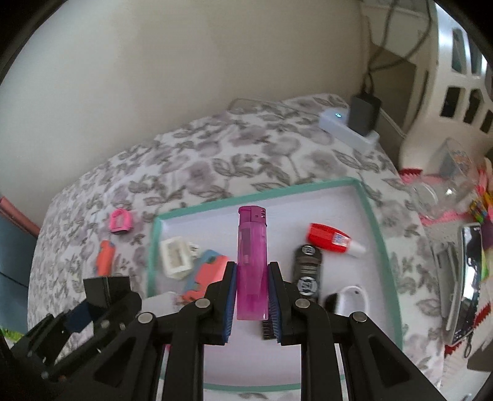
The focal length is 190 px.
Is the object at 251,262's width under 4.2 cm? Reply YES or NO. YES.
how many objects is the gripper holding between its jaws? It's holding one object.
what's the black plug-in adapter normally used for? powering or charging devices
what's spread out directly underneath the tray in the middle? grey and white floral tablecloth
